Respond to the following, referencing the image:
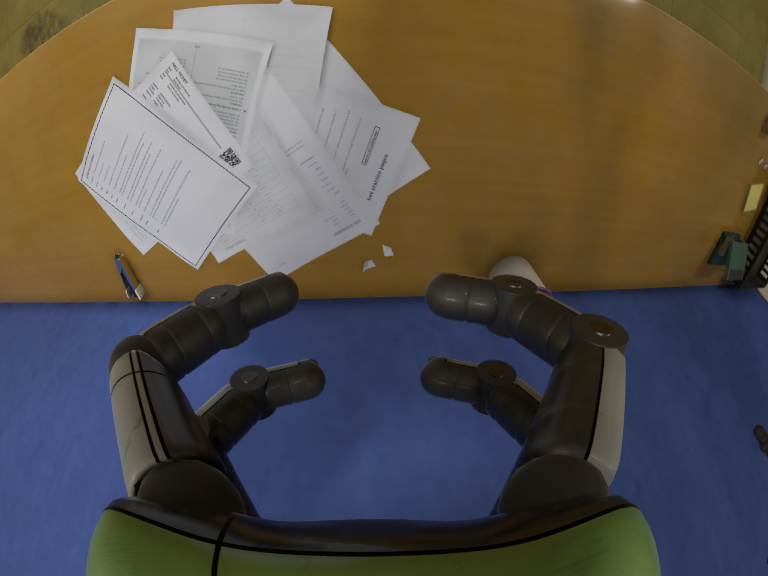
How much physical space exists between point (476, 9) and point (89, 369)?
2.764 feet

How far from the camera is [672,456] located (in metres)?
0.31

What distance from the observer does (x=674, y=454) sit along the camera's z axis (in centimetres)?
31.4

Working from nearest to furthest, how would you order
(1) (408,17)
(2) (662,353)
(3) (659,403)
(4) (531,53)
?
(1) (408,17)
(4) (531,53)
(3) (659,403)
(2) (662,353)

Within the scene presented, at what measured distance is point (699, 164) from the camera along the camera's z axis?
38.8 centimetres

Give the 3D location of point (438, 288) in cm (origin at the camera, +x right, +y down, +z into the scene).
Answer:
(1.8, 0.0, 10.6)

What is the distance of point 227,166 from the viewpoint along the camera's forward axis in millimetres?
402

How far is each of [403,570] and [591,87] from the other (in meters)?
0.53

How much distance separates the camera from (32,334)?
0.47m

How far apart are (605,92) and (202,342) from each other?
1.767ft

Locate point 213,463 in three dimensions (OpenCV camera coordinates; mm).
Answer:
(-30, 31, 46)

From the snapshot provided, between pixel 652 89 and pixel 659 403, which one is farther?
pixel 659 403

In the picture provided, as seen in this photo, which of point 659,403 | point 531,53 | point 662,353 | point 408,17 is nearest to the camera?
point 408,17

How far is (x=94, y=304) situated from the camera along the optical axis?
1.838 feet

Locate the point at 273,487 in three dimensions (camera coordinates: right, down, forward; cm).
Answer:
(-13.4, 24.2, 33.0)

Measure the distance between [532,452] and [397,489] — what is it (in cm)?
35.7

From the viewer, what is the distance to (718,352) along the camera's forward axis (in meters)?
0.44

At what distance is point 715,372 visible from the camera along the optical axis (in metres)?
0.41

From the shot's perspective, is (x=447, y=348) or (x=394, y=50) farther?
(x=447, y=348)

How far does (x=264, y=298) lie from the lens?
10.2 centimetres

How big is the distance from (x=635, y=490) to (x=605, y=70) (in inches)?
23.03

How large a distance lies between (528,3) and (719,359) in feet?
2.52

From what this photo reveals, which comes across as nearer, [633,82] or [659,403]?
[633,82]
